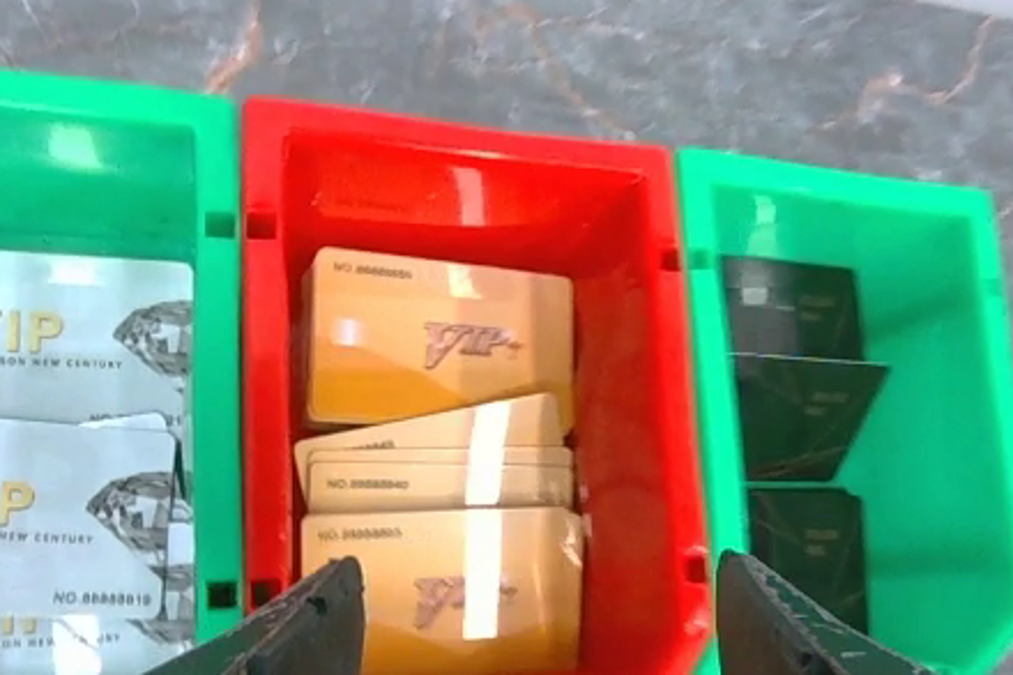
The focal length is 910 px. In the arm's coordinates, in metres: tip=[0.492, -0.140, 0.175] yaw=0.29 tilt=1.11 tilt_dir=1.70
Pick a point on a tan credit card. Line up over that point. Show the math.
Tan credit card: at (473, 595)
Spot straight below the gripper: (398, 622)
Offset right in the picture ≈ 0.022 m
Offset up in the picture ≈ 0.009 m
Picture right, in the arm's axes = (cos(yaw), sin(yaw)) = (cos(0.29), sin(0.29)) = (0.958, 0.286)
Picture up, in the arm's axes = (-sin(yaw), cos(yaw)) = (-0.286, 0.958)
Move = offset right × picture right + offset up × picture up = 0.022 × (0.958, 0.286) + 0.009 × (-0.286, 0.958) = (0.019, 0.015) m
Goal = tip + move = (0.492, -0.140) + (0.019, 0.015) = (0.511, -0.125) m
Length of the move = √(0.019² + 0.015²) = 0.024 m
Lined up to begin with (within 0.02 m)? 0.024 ≥ 0.02, so no
